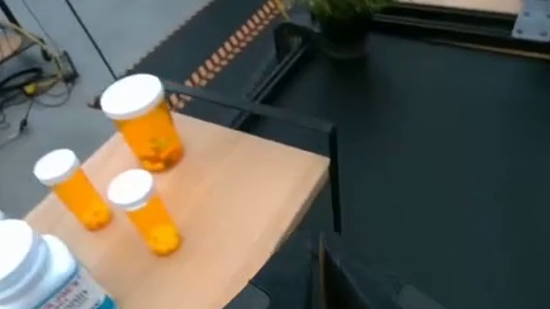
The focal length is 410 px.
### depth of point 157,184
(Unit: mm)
324 mm

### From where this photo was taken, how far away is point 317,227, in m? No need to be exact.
0.45 m

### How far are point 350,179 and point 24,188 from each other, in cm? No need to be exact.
176 cm

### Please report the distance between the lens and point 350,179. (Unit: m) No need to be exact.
0.49 m

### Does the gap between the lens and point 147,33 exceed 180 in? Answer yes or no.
no

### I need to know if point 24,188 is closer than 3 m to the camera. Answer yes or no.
yes

